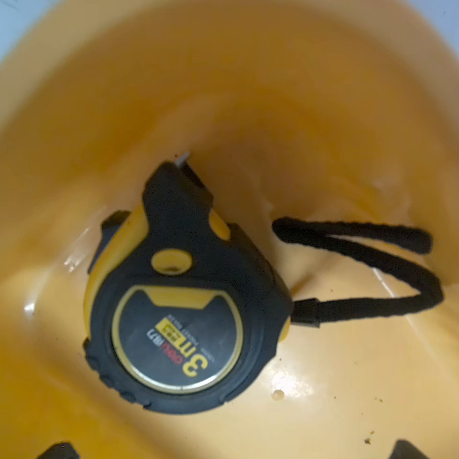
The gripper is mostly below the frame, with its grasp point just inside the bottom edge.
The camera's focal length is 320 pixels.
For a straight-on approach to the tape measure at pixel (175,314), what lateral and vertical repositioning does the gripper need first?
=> 18 mm left, 34 mm up.
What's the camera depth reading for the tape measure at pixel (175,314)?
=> 98 mm.
